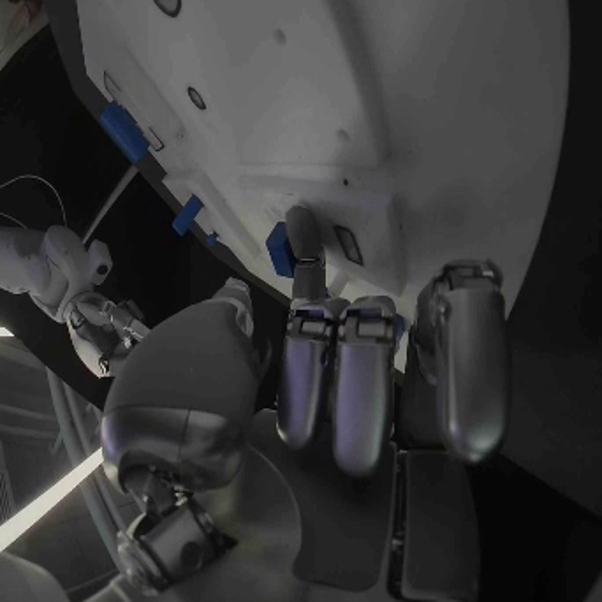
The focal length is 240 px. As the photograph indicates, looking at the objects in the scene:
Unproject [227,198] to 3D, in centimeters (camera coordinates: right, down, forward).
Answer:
(-6.8, -7.7, 21.0)

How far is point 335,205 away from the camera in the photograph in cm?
10.1

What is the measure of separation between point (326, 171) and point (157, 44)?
4.21 inches

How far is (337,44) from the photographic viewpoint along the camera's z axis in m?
0.04

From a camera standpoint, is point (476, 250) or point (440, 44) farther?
point (476, 250)

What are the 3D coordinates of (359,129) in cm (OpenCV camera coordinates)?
(1.8, -4.0, 6.3)

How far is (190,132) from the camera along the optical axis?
151 millimetres

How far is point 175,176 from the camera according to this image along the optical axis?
246 millimetres

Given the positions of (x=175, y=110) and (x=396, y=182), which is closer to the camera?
(x=396, y=182)

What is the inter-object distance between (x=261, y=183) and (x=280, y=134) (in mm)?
53

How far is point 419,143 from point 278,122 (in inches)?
2.01

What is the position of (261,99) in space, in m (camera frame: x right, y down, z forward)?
(-0.013, -0.060, 0.075)

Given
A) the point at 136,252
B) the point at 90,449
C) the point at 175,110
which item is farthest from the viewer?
the point at 90,449

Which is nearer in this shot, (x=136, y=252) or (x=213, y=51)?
(x=213, y=51)

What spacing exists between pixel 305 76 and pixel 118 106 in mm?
237

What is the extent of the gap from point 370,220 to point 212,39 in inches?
3.27

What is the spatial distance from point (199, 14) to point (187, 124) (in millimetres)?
104

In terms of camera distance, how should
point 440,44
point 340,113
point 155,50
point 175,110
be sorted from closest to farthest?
point 440,44 → point 340,113 → point 155,50 → point 175,110

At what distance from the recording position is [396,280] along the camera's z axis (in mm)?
111

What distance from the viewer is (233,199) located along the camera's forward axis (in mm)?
206

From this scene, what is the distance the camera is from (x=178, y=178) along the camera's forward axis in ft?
0.76

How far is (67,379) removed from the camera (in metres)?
0.99

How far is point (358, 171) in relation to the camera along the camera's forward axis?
0.291 feet
